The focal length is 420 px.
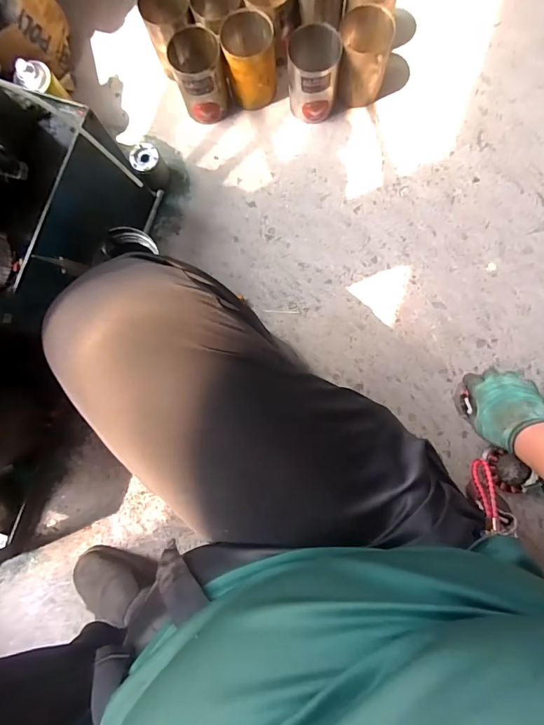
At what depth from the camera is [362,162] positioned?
0.804 metres

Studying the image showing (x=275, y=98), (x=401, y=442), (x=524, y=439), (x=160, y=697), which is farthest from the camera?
(x=275, y=98)

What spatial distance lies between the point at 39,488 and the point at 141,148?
0.654m

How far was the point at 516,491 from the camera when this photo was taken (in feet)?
2.352

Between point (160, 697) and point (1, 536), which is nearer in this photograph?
point (160, 697)

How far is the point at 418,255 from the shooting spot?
2.584 feet

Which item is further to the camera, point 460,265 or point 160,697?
point 460,265

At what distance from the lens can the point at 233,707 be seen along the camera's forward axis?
232 millimetres

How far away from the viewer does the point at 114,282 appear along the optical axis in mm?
313

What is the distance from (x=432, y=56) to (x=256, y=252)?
0.518 metres

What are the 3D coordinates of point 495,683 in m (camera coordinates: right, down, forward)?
(0.094, 0.135, 0.176)

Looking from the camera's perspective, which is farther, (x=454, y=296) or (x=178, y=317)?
(x=454, y=296)

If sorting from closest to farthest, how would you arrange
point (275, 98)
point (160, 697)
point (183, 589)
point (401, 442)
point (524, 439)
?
point (160, 697) → point (183, 589) → point (401, 442) → point (524, 439) → point (275, 98)

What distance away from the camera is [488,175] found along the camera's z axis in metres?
0.792

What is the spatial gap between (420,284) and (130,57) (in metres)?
0.742

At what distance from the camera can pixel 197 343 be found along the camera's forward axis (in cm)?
31.5

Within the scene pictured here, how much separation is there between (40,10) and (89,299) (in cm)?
78.5

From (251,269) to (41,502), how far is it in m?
0.595

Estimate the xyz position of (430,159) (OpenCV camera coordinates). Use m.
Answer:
(0.303, -0.389, 0.802)

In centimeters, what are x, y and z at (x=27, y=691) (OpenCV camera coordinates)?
(-27.7, 37.4, 47.5)

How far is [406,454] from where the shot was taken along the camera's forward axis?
394 mm

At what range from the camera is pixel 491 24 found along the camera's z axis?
82.6 centimetres

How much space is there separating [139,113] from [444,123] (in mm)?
602
